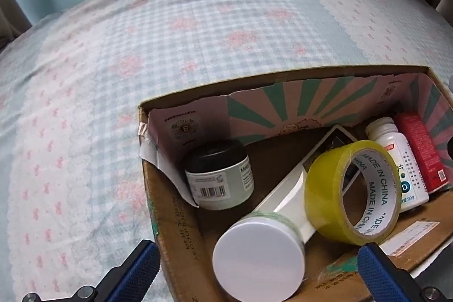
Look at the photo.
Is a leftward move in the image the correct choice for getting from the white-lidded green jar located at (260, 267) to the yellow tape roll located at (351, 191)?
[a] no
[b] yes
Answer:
[a] no
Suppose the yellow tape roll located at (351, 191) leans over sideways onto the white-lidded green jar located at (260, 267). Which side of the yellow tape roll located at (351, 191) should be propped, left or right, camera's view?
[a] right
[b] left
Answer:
[b] left
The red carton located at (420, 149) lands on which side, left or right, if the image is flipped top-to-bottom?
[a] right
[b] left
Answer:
[a] right
